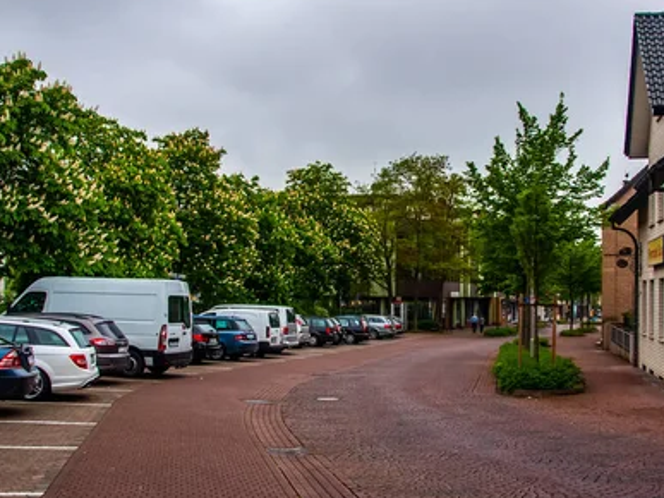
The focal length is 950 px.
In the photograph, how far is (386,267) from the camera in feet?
231

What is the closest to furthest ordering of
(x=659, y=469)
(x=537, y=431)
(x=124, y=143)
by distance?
(x=659, y=469) < (x=537, y=431) < (x=124, y=143)

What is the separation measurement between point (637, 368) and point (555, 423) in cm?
1480

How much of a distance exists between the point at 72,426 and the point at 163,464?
144 inches

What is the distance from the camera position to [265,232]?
5092cm

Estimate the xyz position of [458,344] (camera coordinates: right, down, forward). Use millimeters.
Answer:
(6908, 5181, 51596)

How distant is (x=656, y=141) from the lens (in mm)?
25586

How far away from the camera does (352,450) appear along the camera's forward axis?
1243 centimetres

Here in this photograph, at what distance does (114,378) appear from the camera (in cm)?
2372

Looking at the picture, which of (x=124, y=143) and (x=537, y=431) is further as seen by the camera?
(x=124, y=143)

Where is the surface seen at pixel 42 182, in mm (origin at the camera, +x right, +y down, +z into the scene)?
(-7845, -1788, 25961)

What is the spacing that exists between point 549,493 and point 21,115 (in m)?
21.3

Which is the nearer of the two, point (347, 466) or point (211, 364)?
point (347, 466)

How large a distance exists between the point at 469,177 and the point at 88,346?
38.1 feet

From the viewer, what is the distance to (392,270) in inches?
2841

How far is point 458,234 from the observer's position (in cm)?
7052

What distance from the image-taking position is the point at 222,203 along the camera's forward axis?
42201 mm

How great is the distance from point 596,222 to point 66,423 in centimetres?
1439

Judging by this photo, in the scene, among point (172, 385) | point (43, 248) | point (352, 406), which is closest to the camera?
point (352, 406)

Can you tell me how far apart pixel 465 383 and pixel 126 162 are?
17.5m

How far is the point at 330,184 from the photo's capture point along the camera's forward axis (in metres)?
64.2

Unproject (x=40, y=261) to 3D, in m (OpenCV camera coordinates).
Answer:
(-7.99, 0.35, 26.28)

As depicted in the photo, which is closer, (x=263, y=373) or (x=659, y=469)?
(x=659, y=469)
